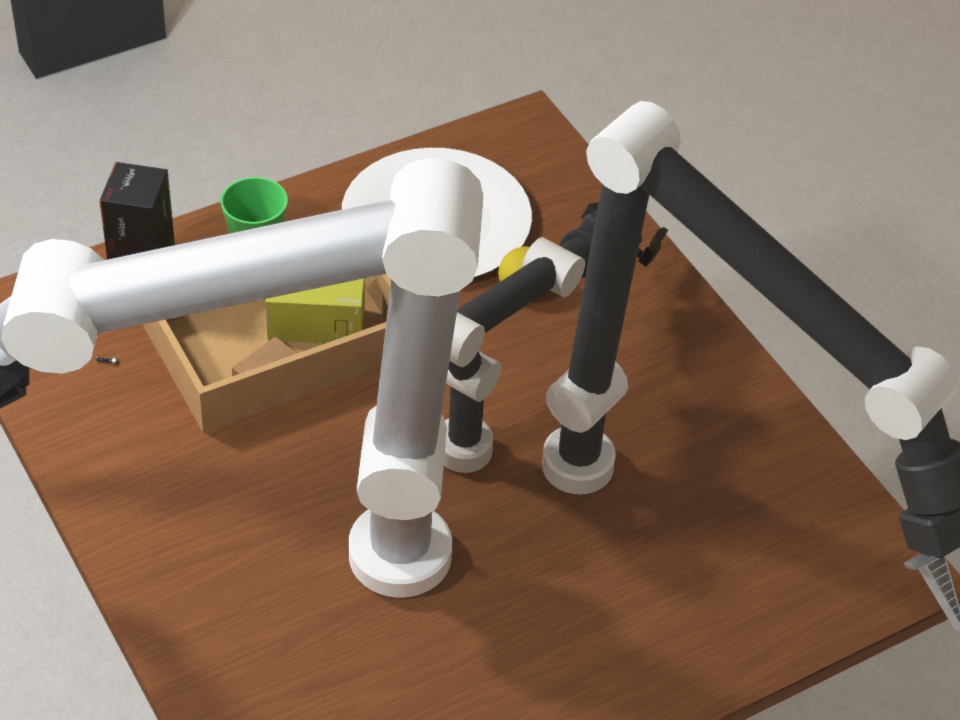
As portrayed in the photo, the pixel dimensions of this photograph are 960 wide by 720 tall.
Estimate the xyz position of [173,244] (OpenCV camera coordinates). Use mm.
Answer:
(-405, -153, 2726)

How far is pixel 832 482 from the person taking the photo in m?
2.59

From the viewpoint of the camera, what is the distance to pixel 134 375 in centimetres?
265.5

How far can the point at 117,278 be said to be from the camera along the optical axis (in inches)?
82.07

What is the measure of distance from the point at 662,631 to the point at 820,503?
28.6 cm

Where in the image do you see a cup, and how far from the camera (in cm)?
(253,204), 280.7 cm

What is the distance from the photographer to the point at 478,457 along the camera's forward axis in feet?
8.37

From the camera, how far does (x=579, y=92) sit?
14.577 feet

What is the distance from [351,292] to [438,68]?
1.90m

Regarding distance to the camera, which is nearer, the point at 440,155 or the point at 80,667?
the point at 440,155

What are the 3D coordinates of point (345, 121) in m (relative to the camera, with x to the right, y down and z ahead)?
(-0.283, -0.502, 4.350)

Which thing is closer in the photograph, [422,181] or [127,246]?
[422,181]

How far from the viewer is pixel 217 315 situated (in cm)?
272.7

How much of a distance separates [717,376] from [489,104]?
182.3cm

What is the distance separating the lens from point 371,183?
2.89 metres

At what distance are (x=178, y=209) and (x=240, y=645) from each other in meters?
1.90

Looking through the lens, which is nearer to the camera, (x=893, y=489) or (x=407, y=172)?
(x=407, y=172)

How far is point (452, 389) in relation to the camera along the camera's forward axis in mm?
2489
